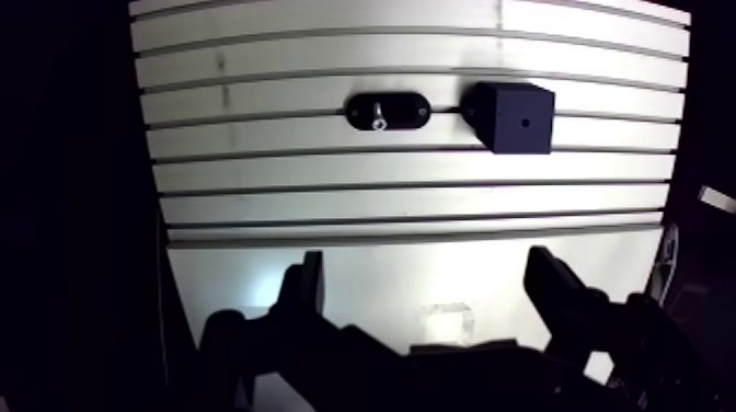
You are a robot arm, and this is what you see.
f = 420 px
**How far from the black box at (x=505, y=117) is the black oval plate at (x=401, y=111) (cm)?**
Somewhere around 12.5 cm.

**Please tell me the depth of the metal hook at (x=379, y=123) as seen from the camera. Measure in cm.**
Around 47.1 cm.

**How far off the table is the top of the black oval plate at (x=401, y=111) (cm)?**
Its top is 2.1 cm up.

